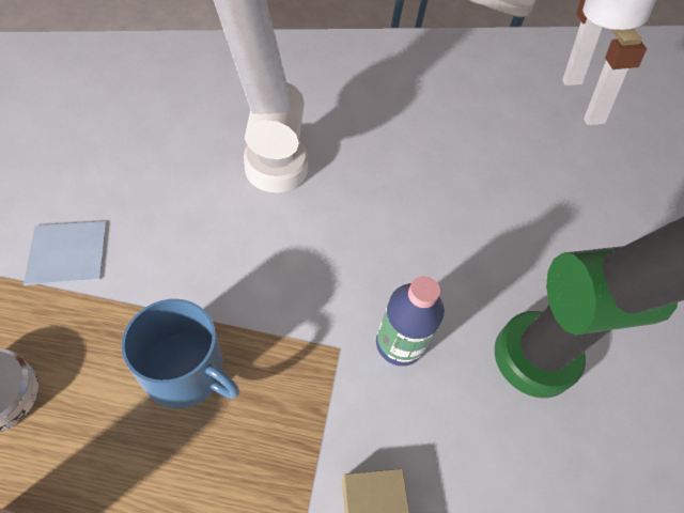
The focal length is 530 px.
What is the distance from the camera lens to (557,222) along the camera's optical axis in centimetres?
77.7

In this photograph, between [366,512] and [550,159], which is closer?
[366,512]

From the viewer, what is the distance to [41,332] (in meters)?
0.618

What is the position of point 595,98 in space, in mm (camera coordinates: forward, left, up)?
(590, -282, 175)

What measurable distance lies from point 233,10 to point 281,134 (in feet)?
0.537

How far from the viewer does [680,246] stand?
37.9cm

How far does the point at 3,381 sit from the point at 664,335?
0.786m

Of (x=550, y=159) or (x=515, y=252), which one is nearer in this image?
(x=515, y=252)

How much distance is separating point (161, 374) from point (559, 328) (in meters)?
0.435

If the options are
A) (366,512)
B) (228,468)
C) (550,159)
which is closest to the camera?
(366,512)

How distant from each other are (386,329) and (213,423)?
0.710ft

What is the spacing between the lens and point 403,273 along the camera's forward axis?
0.707 meters

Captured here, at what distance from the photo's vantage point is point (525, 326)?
641 millimetres

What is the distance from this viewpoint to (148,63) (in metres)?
0.877

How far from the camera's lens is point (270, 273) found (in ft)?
2.259

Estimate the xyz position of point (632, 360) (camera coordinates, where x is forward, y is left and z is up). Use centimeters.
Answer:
(66.9, -36.6, -13.1)

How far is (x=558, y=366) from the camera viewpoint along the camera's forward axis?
0.598m

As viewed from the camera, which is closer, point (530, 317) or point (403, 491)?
point (403, 491)

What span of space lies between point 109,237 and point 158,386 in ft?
0.858

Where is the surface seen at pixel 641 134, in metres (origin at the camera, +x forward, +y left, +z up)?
(0.896, -0.506, 0.207)

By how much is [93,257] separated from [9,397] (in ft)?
0.641

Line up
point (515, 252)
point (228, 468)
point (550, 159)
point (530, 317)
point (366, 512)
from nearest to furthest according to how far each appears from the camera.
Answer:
point (366, 512), point (228, 468), point (530, 317), point (515, 252), point (550, 159)

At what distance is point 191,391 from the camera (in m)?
0.554
